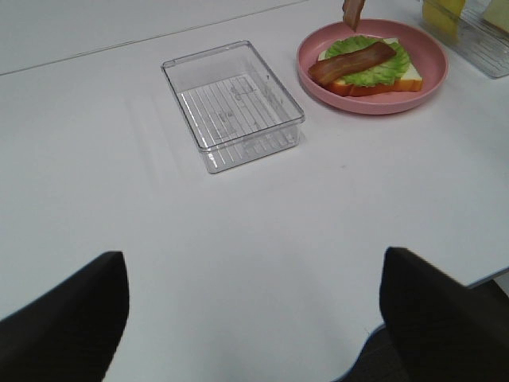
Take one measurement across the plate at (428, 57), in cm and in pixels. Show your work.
Physical span ≈ 20.3 cm
Edge pixels: (297, 66), (447, 66)
Span in the image = 447 − 297 = 150 px
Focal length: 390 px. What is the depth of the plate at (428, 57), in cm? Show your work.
Depth = focal length × physical span ÷ span in the image = 390 × 20.3 ÷ 150 = 52.8 cm
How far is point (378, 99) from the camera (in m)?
0.537
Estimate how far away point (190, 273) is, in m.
0.390
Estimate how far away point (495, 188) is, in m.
0.440
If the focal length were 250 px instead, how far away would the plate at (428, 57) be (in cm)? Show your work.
Depth = focal length × physical span ÷ span in the image = 250 × 20.3 ÷ 150 = 33.8 cm
